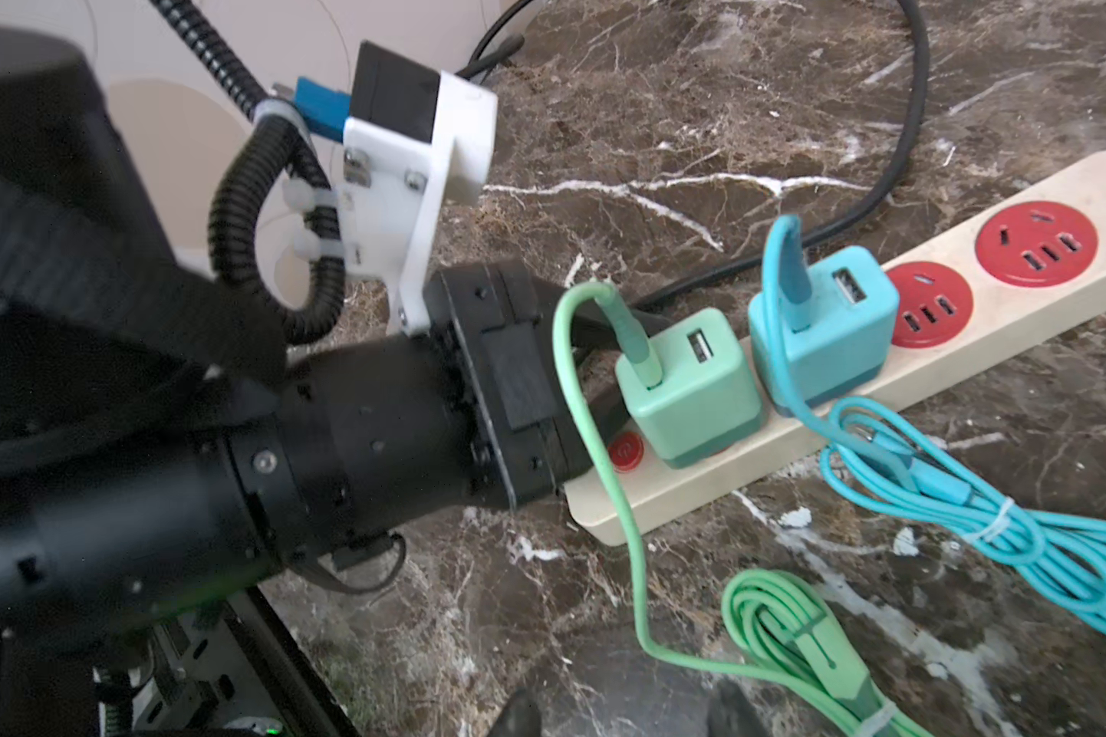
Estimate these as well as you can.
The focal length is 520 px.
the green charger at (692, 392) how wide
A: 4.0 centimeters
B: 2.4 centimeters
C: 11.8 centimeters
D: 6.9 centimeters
A
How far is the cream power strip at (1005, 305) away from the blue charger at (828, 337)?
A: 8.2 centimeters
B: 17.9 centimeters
A
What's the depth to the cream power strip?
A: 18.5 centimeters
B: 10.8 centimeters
A
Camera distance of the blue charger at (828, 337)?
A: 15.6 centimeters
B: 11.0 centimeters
A
